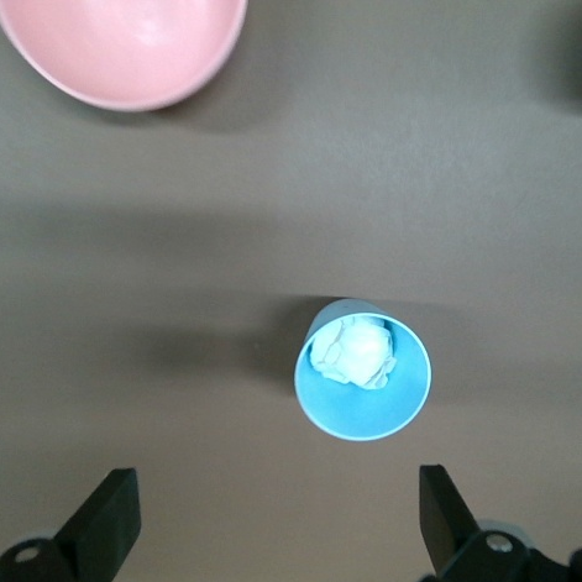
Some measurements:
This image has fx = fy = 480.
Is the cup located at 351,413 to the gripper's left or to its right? right
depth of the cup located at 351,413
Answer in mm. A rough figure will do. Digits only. 301
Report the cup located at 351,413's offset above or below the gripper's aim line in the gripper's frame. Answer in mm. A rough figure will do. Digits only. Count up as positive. -28
